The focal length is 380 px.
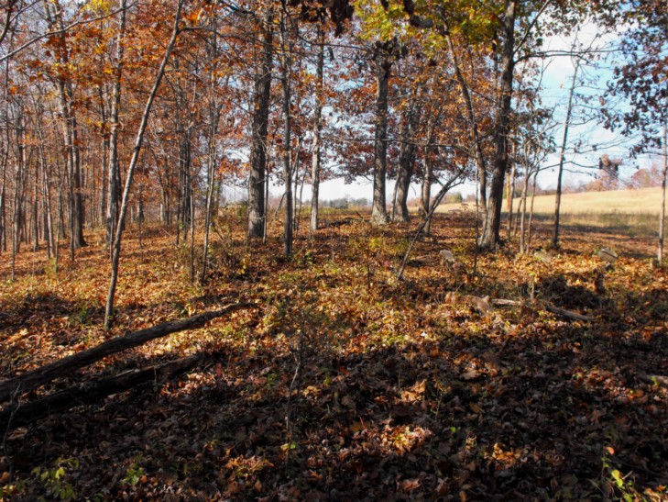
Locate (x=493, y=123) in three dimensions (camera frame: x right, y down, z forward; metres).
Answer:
(3.72, -2.97, 8.96)

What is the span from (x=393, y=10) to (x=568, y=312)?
687cm

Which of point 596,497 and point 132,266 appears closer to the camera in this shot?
point 596,497

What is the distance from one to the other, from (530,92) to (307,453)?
32.6 feet

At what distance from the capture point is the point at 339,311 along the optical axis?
697 centimetres

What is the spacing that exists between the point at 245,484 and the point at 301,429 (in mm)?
887

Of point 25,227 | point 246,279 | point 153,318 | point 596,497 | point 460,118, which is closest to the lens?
point 596,497

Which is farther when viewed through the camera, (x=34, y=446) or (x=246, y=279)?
(x=246, y=279)

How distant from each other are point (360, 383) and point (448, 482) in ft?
5.82

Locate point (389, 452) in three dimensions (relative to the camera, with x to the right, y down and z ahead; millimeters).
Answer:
(594, 2136, 4073)

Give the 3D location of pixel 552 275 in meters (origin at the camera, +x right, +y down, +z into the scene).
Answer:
(4.62, 0.52, 8.13)

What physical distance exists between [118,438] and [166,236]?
1343cm

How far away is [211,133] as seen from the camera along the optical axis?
8724 millimetres

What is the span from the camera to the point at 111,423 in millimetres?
5001

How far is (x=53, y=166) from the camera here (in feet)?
60.1

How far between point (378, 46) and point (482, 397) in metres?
4.17

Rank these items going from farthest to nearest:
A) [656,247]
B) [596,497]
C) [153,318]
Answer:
[656,247], [153,318], [596,497]

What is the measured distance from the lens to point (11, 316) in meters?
8.20

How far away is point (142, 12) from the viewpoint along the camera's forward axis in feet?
29.1

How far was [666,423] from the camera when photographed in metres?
3.98

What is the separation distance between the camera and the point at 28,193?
2638cm

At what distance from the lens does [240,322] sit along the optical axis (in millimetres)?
7214

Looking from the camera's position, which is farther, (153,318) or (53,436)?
(153,318)
